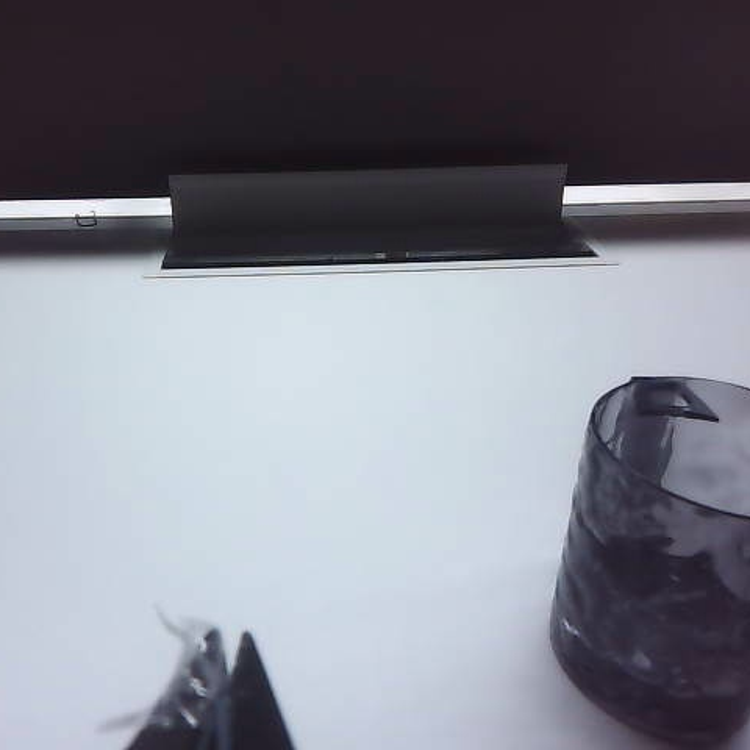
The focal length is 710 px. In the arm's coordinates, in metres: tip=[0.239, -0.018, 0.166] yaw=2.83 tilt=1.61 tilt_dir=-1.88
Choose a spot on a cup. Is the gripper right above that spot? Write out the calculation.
Cup: at (669, 555)
Where the gripper would land: below the image
Offset right in the image ≈ 0.113 m
Offset up in the image ≈ 0.094 m
Image right, in the arm's axes = (cos(yaw), sin(yaw)) = (cos(2.83), sin(2.83)) = (-0.952, 0.307)
Image up, in the arm's axes = (-sin(yaw), cos(yaw)) = (-0.307, -0.952)
Move = offset right × image right + offset up × image up = 0.113 × (-0.952, 0.307) + 0.094 × (-0.307, -0.952) = (-0.136, -0.055) m
Target = tip + move = (0.239, -0.018) + (-0.136, -0.055) = (0.103, -0.073) m
Distance to move = √((-0.136)² + (-0.055)²) = 0.147 m
Lined up (within 0.02 m)? 0.147 ≥ 0.02, so no
